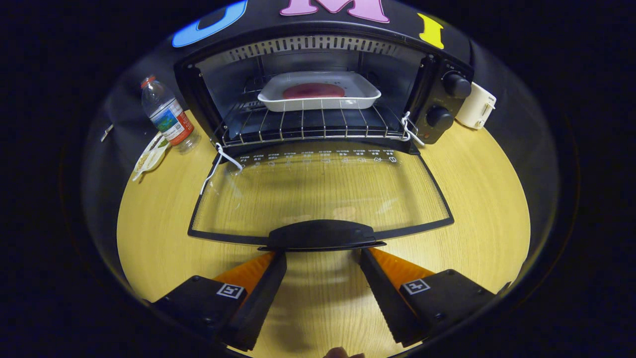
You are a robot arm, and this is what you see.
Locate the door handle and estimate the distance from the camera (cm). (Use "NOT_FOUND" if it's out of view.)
(322, 234), 14 centimeters
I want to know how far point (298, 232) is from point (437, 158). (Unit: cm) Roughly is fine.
Close to 24 centimeters.
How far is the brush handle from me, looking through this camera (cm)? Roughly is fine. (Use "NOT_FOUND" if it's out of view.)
NOT_FOUND
